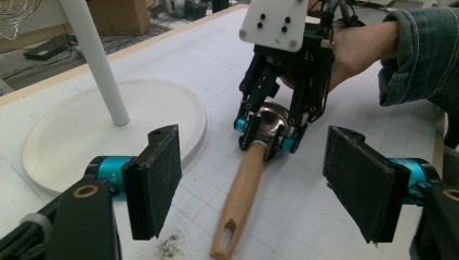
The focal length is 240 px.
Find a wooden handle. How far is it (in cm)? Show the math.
Location: (241, 196)
Opposite edges: (227, 196), (252, 205)
Span in the image = √((252 - 227)² + (205 - 196)²) = 27 px
True span ≈ 2.3 cm
Depth = focal length · true span / span in the image = 240 · 2.3 / 27 = 20.4 cm
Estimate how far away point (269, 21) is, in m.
0.18
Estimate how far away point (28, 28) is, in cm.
153.1
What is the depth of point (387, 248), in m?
0.19
